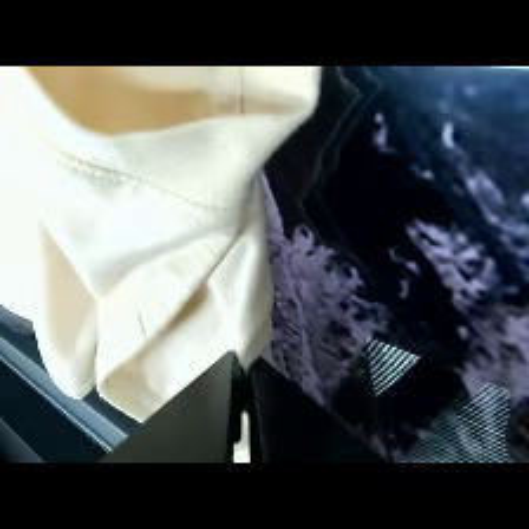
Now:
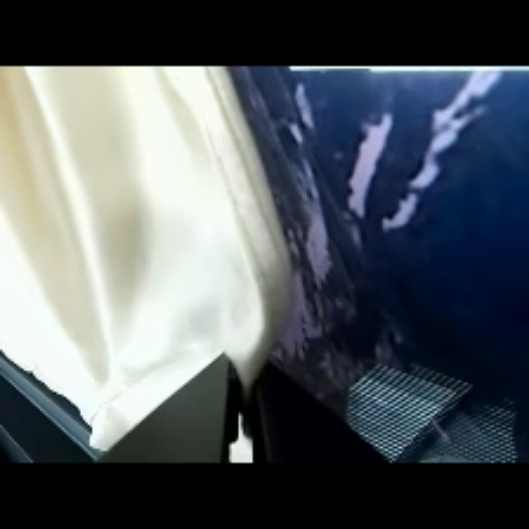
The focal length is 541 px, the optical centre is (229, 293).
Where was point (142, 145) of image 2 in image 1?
out of view
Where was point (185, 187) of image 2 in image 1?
out of view
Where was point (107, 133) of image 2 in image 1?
out of view
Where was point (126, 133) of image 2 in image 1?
out of view
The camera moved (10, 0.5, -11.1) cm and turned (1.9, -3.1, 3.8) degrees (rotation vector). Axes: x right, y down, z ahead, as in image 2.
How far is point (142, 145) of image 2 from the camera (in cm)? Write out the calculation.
Match in image 1: out of view, so can't triangulate
Depth: about 18.3 cm
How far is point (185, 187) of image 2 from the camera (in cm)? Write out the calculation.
Match in image 1: out of view, so can't triangulate
Depth: about 17.9 cm
